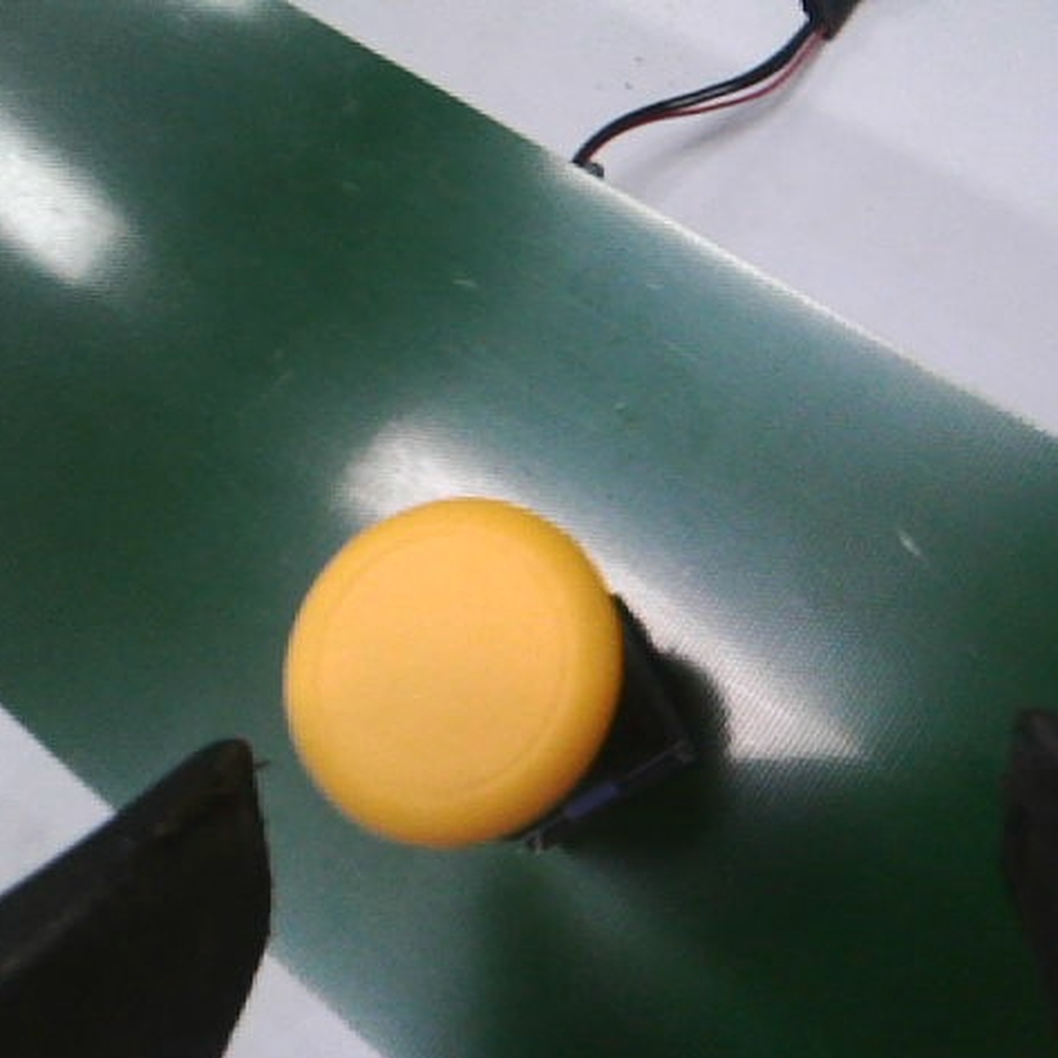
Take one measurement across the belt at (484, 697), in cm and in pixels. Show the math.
Physical span ≈ 14.8 cm
Endpoints: (318, 995), (727, 263)
Span in the image = √((727 - 318)² + (995 - 263)²) = 839 px
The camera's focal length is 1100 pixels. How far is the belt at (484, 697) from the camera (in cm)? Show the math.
Distance from the camera = focal length · physical span / span in the image = 1100 · 14.8 / 839 = 19.4 cm
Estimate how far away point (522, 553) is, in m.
0.126
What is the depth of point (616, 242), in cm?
21.3
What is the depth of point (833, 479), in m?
0.195
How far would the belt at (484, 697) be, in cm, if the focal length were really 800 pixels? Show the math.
Distance from the camera = focal length · physical span / span in the image = 800 · 14.8 / 839 = 14.1 cm
